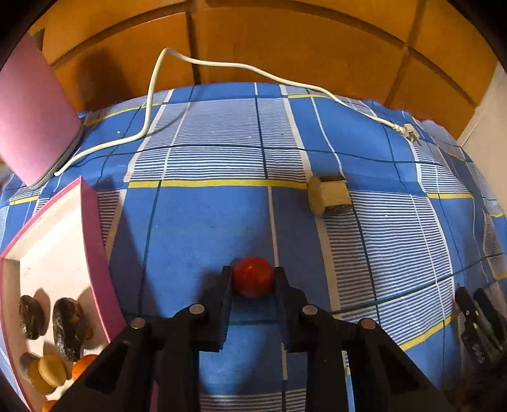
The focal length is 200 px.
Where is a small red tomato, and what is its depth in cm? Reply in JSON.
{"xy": [252, 273], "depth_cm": 10.6}
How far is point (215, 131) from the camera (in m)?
0.20
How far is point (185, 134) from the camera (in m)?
0.19
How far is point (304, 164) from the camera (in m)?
0.18
